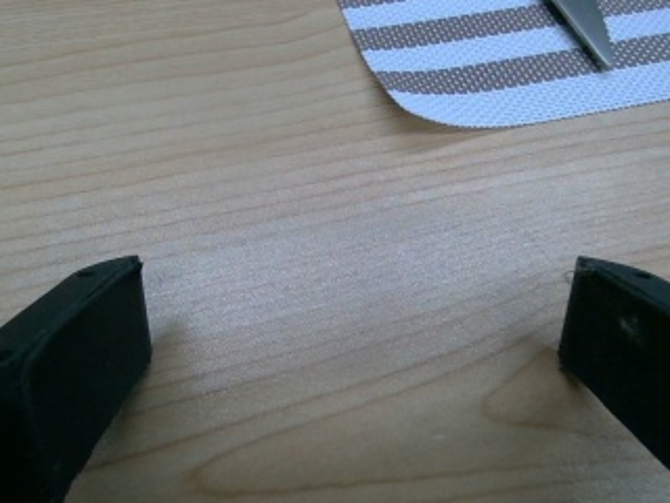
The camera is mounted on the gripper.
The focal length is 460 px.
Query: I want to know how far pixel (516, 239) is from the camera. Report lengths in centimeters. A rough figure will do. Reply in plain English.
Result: Relative to the camera, pixel (516, 239) sits at a depth of 12 centimeters.
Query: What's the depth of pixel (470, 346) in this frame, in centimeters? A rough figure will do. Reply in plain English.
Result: The distance from the camera to pixel (470, 346) is 10 centimeters.
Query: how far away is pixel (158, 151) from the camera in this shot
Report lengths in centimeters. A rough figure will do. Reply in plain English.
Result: From the viewpoint of this photo, pixel (158, 151) is 12 centimeters away.
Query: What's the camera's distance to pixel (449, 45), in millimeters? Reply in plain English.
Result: The camera is separated from pixel (449, 45) by 144 millimeters.
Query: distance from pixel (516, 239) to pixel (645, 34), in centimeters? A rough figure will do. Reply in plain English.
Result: Between pixel (516, 239) and pixel (645, 34), the distance is 9 centimeters.
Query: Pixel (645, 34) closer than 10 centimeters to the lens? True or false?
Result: false
